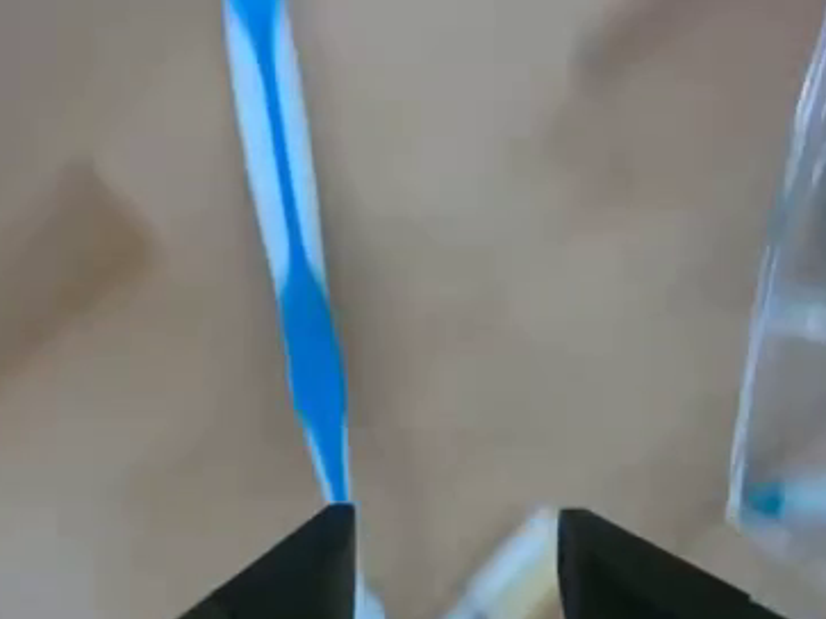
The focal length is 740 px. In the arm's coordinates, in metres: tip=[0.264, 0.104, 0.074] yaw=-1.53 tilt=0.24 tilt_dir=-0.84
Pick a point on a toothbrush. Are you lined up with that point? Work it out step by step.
Toothbrush: pixel (310, 324)
Where the gripper would land: (379, 430)
Error right in the image ≈ -0.016 m
Error up in the image ≈ 0.027 m
Image right, in the arm's axes = (cos(yaw), sin(yaw)) = (cos(-1.53), sin(-1.53)) = (0.041, -0.999)
Image up, in the arm's axes = (-sin(yaw), cos(yaw)) = (0.999, 0.041)
Move = error right × image right + error up × image up = -0.016 × (0.041, -0.999) + 0.027 × (0.999, 0.041) = (0.026, 0.017) m
Target = tip + move = (0.264, 0.104) + (0.026, 0.017) = (0.290, 0.121) m
Distance to move = √(0.026² + 0.017²) = 0.031 m
Lined up (within 0.02 m)? 0.031 ≥ 0.02, so no
